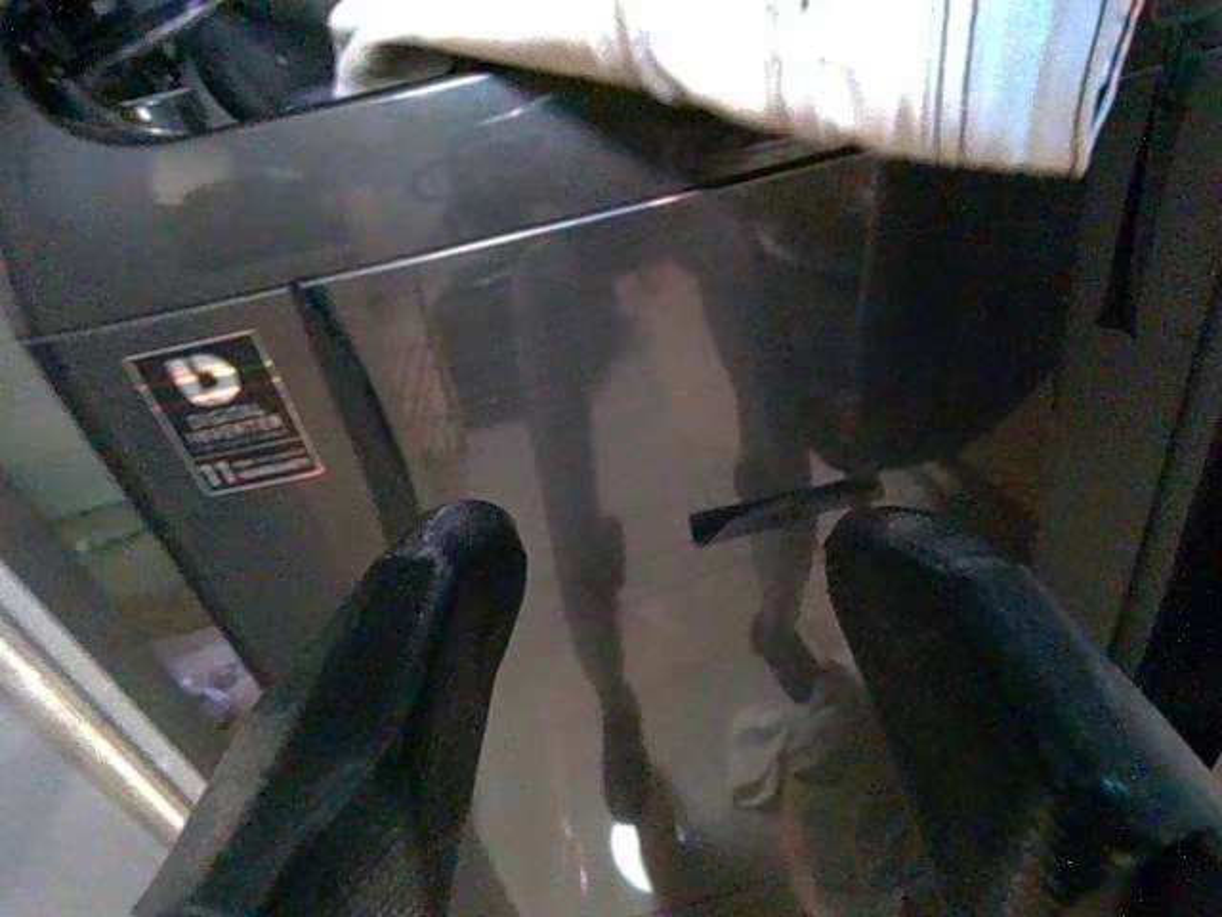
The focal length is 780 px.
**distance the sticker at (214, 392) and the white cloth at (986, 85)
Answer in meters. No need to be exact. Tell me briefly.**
The distance is about 0.24 m.

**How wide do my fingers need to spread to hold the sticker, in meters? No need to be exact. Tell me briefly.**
Approximately 0.04 m.

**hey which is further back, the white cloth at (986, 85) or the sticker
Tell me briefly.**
I think the sticker.

